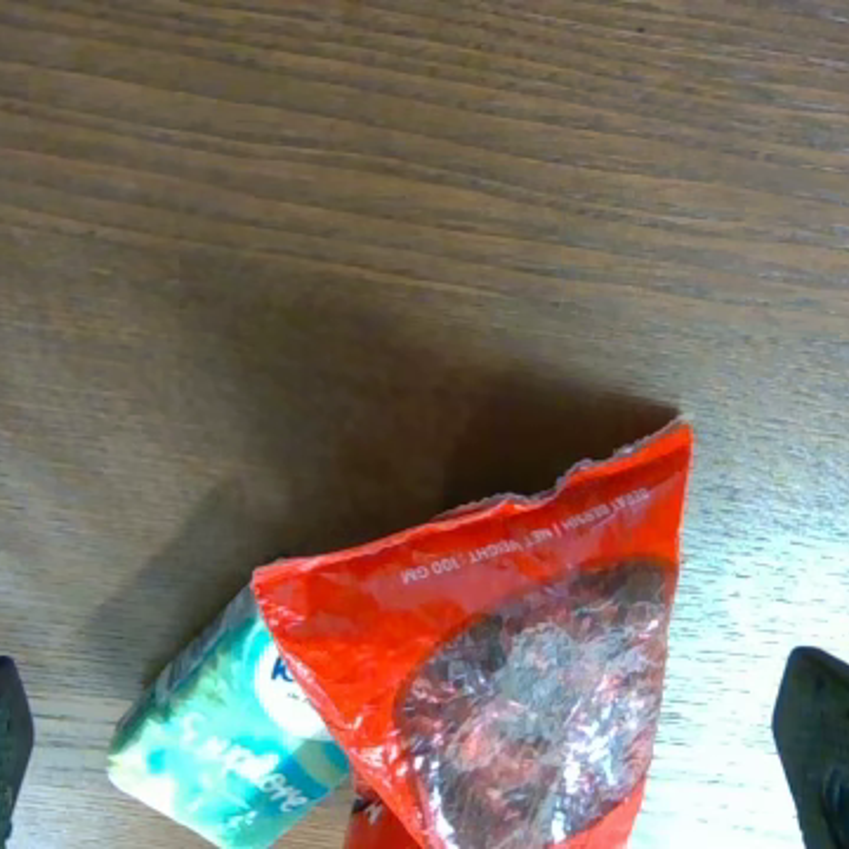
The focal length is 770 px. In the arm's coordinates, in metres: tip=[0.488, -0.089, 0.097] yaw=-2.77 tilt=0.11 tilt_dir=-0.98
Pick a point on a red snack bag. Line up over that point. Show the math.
Red snack bag: at (470, 633)
Where the gripper would land: (414, 419)
Offset right in the picture ≈ 0.013 m
Offset up in the picture ≈ -0.030 m
Picture right, in the arm's axes = (cos(yaw), sin(yaw)) = (cos(-2.77), sin(-2.77)) = (-0.932, -0.363)
Picture up, in the arm's axes = (-sin(yaw), cos(yaw)) = (0.363, -0.932)
Move = offset right × picture right + offset up × picture up = 0.013 × (-0.932, -0.363) + (-0.030) × (0.363, -0.932) = (-0.023, 0.023) m
Goal = tip + move = (0.488, -0.089) + (-0.023, 0.023) = (0.465, -0.066) m
Length of the move = √((-0.023)² + 0.023²) = 0.033 m
Lined up before the move (within 0.02 m)? 0.033 ≥ 0.02, so no
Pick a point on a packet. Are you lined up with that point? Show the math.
Packet: at (225, 755)
Where the gripper would land: (414, 419)
Offset right in the picture ≈ -0.048 m
Offset up in the picture ≈ -0.084 m
Picture right, in the arm's axes = (cos(yaw), sin(yaw)) = (cos(-2.77), sin(-2.77)) = (-0.932, -0.363)
Picture up, in the arm's axes = (-sin(yaw), cos(yaw)) = (0.363, -0.932)
Move = offset right × picture right + offset up × picture up = -0.048 × (-0.932, -0.363) + (-0.084) × (0.363, -0.932) = (0.014, 0.096) m
Goal = tip + move = (0.488, -0.089) + (0.014, 0.096) = (0.502, 0.007) m
Length of the move = √(0.014² + 0.096²) = 0.097 m
Lined up (within 0.02 m)? 0.097 ≥ 0.02, so no
